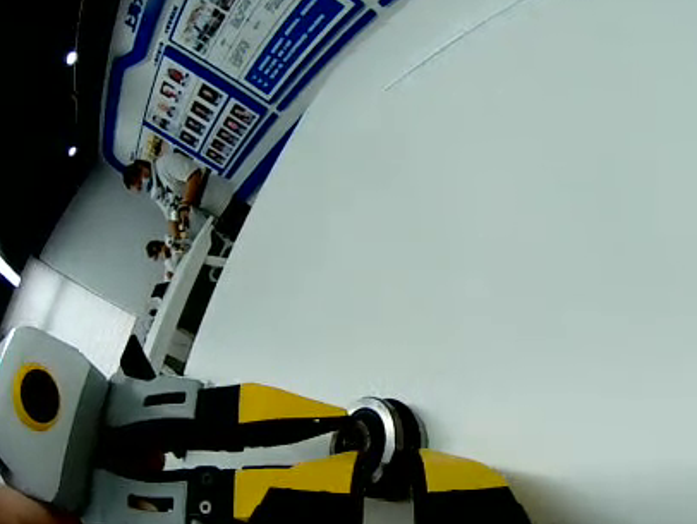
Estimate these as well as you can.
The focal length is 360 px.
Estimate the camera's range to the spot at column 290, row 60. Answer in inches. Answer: 87.6 in.
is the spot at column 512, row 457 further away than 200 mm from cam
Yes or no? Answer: No.
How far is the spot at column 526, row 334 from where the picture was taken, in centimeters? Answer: 11.9 cm.
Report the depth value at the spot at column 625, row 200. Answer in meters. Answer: 0.106 m.
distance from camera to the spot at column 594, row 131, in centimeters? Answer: 13.3 cm.
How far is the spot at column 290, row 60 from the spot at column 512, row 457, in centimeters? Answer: 261.8 cm.
